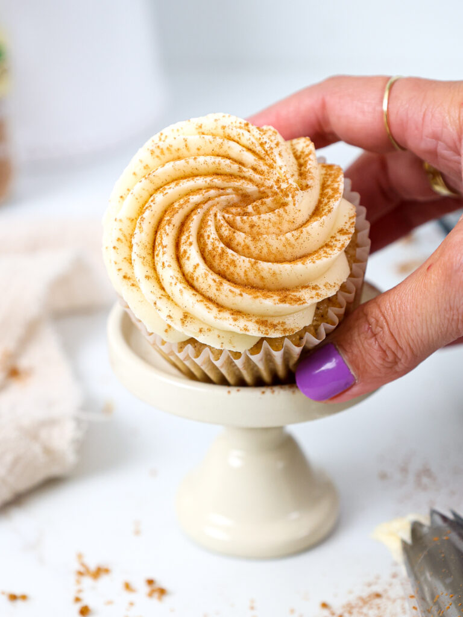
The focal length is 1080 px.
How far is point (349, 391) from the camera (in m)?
0.299
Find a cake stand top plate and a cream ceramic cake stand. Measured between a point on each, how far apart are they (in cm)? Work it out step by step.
Cake stand top plate: pixel (202, 394), depth ≈ 29.7 cm
Cream ceramic cake stand: pixel (241, 458), depth ≈ 33.4 cm
Difference in the image plane ≈ 2.5 cm
Depth difference = 33.4 - 29.7 = 3.7 cm
Straight-line distance = √(difference in the image plane² + depth difference²) = √(2.5² + 3.7²) = 4.5 cm
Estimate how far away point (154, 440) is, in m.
0.382
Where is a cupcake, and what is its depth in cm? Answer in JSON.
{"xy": [234, 249], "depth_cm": 29.2}
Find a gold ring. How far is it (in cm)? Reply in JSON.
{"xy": [386, 111], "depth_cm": 34.0}
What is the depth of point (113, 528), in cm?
34.1
